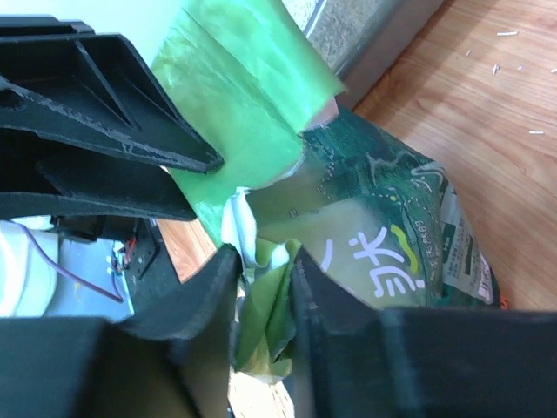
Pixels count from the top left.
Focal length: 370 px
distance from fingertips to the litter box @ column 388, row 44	0.24 m
